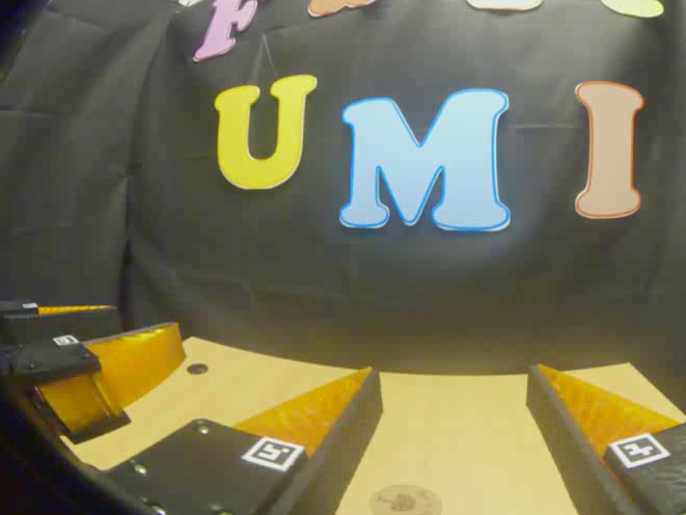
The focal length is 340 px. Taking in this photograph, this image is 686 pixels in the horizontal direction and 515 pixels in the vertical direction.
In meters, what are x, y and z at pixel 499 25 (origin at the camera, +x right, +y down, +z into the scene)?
(0.274, -0.546, 0.474)

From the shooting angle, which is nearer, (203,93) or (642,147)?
(642,147)

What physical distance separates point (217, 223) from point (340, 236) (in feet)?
1.060

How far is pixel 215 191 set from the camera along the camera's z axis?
75.6 cm

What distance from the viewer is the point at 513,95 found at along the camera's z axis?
1.647 feet

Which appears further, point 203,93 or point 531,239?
point 203,93

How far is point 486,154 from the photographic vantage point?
54.2 centimetres

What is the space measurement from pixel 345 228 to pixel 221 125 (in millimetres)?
430

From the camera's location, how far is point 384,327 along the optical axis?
26.77 inches

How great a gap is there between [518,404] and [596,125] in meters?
0.605

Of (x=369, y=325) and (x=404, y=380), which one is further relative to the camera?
(x=369, y=325)

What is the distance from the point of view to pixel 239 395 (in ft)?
1.749

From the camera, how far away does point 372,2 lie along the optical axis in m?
0.556

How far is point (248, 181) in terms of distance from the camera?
0.722 m

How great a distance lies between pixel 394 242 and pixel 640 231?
1.675ft

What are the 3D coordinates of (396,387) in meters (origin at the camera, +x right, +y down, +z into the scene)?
(0.076, 0.255, 0.535)

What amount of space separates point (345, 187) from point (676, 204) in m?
0.705

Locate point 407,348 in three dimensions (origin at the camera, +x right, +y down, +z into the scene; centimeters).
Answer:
(12.5, 21.8, 67.4)

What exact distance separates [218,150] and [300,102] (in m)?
0.242

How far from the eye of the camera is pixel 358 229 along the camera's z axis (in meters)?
0.654

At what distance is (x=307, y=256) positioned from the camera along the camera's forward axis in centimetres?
70.3
